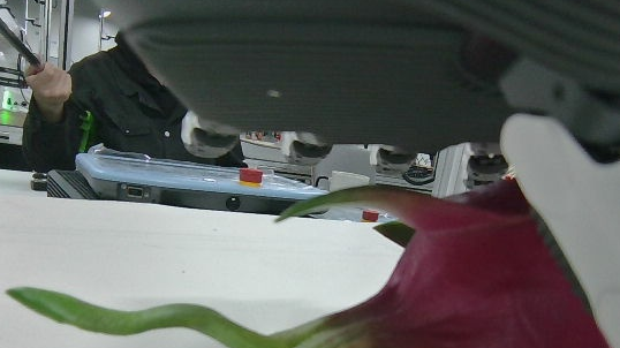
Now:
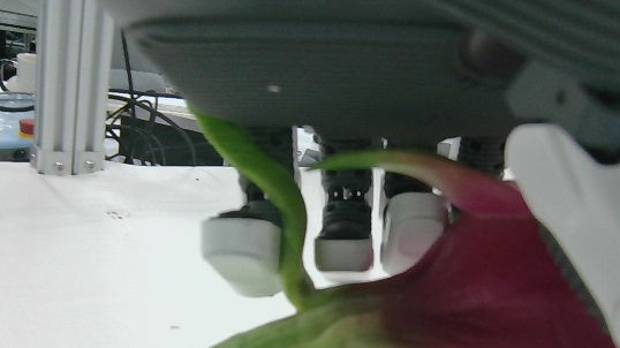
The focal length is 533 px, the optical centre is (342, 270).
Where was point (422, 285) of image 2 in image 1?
moved
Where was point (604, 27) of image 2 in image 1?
on the gripper
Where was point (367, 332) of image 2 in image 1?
moved
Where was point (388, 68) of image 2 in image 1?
on the gripper
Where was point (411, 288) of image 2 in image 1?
moved
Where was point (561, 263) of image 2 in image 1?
on the gripper
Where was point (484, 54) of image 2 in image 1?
on the gripper
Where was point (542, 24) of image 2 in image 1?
on the gripper
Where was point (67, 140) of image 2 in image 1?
hidden
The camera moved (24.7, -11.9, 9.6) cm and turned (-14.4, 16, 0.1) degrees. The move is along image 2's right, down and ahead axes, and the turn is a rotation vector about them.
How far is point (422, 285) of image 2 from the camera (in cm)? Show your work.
In image 1: it moved, so can't triangulate
Depth by eye ≈ 12.7 cm
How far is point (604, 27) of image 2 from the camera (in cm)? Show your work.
In image 1: it moves with the camera, so can't triangulate
Depth by eye ≈ 6.0 cm
